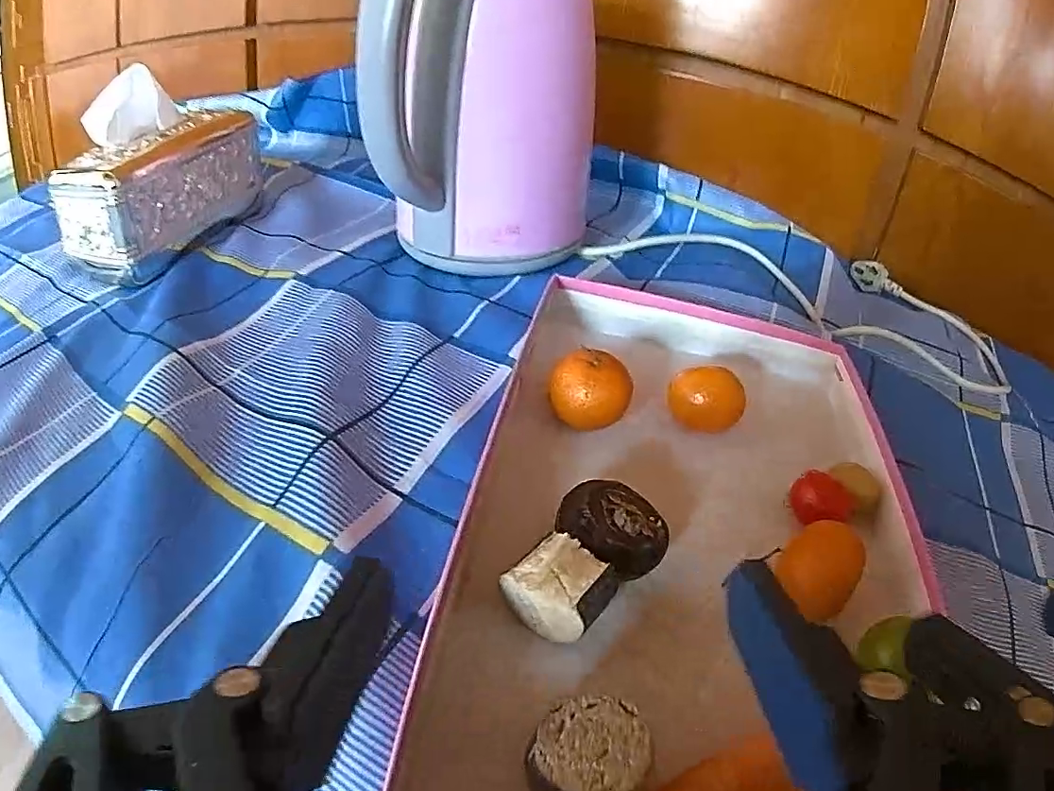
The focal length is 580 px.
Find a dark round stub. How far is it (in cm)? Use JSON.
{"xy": [607, 517], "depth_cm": 20.8}
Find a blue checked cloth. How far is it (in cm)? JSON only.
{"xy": [129, 483], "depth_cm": 21.0}
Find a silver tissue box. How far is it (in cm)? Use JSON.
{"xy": [129, 205], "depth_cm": 31.8}
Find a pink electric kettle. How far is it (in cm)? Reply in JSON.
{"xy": [476, 13], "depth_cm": 27.8}
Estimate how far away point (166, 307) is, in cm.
32.6
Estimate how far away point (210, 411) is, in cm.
25.5
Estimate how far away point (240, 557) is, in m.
0.196
